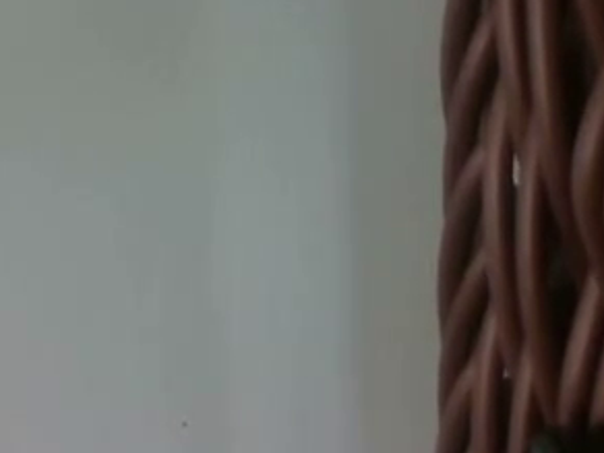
The estimated distance from the surface at (x=238, y=396) to the surface at (x=387, y=354) is 0.029m.
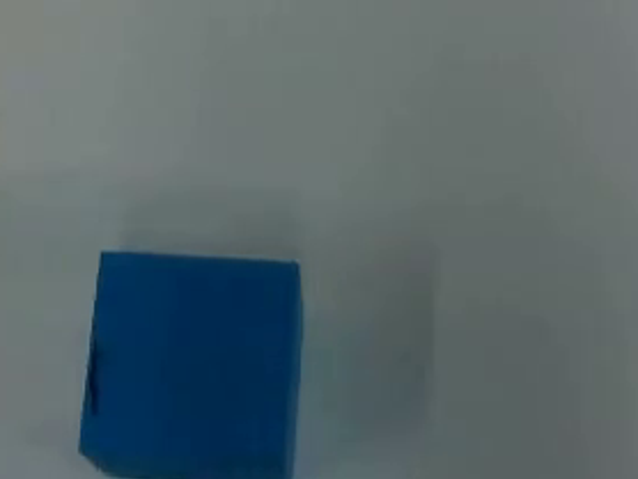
The estimated distance from the surface at (x=255, y=19) to the surface at (x=501, y=97) is 0.076m.
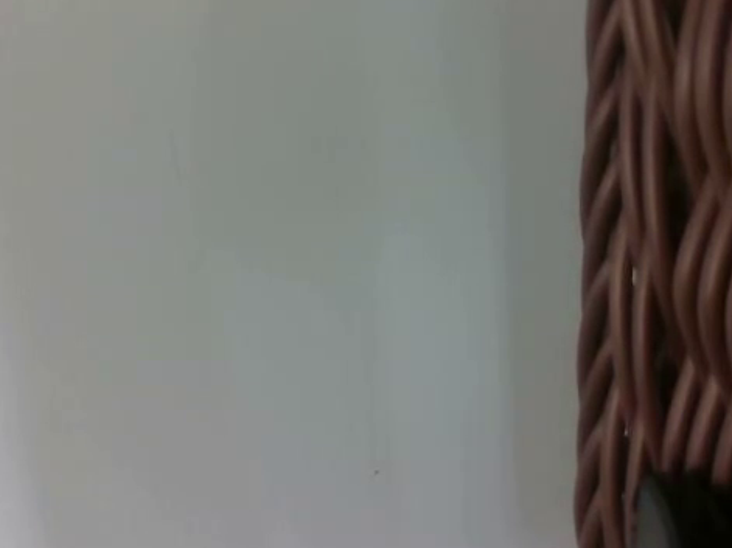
The estimated distance from the surface at (x=418, y=485) to the surface at (x=375, y=488) is 0.011m.
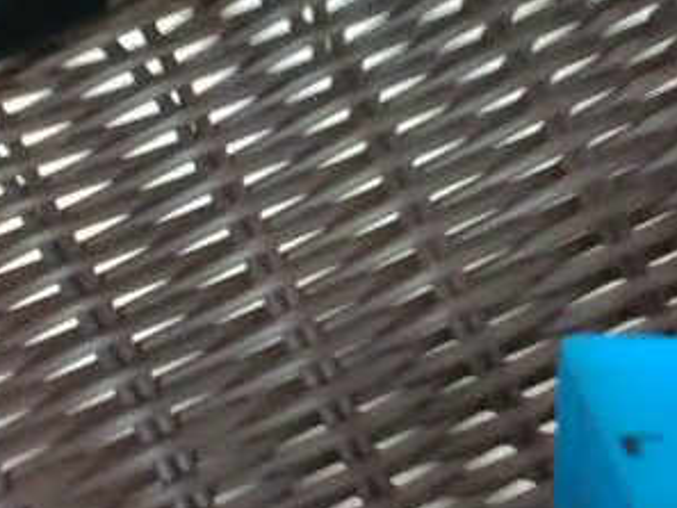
The estimated distance from the surface at (x=388, y=506) to the surface at (x=536, y=468) is 0.026m.
